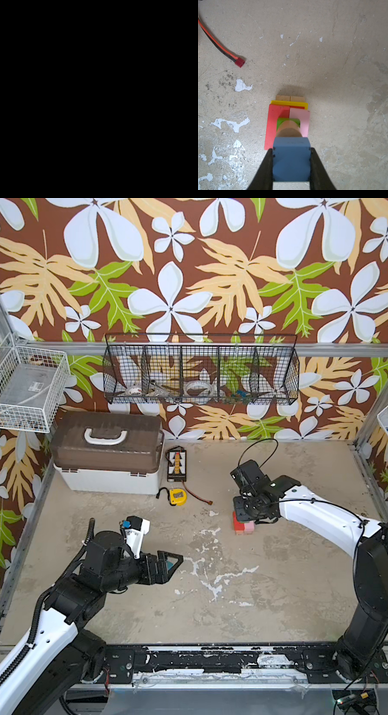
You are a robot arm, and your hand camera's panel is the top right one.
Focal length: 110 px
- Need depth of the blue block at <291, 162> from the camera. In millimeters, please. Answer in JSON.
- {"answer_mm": 82}
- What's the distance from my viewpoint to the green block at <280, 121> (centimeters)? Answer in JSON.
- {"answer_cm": 13.8}
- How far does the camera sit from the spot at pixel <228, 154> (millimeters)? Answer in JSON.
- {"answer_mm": 188}
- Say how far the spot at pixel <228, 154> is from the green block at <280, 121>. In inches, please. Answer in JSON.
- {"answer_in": 5.1}
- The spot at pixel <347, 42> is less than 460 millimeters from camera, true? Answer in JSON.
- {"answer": true}
